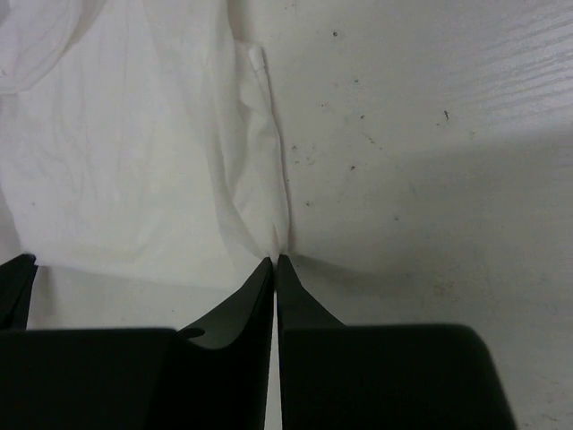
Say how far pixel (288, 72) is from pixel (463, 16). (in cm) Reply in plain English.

I get 6.1 centimeters.

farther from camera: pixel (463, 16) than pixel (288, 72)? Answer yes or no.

No

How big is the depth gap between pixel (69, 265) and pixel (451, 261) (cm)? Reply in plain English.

It's 20.1 centimeters farther away.

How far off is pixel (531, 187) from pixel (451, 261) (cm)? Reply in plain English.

Close to 3.1 centimeters.

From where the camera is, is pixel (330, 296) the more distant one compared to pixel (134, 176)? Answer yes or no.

No

